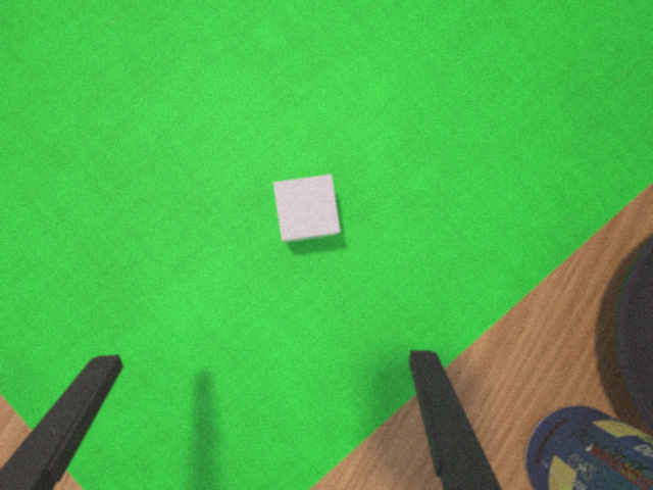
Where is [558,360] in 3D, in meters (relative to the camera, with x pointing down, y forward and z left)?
(0.059, 0.207, -0.118)

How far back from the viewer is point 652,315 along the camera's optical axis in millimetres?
206

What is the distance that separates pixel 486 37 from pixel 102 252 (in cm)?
21.8

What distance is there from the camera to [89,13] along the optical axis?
0.197m

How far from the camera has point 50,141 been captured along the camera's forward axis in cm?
19.4

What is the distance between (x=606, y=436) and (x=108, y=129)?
261mm

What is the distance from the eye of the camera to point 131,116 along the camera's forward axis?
197 millimetres

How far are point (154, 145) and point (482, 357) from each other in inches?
7.59

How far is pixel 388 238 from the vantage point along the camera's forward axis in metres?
0.202

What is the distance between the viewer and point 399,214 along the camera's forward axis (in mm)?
202

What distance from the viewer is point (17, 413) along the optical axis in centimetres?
19.0

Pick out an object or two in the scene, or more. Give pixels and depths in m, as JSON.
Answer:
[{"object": "cube", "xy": [306, 208], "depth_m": 0.175}]

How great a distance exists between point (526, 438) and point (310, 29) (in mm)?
232

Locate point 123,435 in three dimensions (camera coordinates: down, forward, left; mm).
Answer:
(90, 192, 95)

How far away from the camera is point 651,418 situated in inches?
7.19
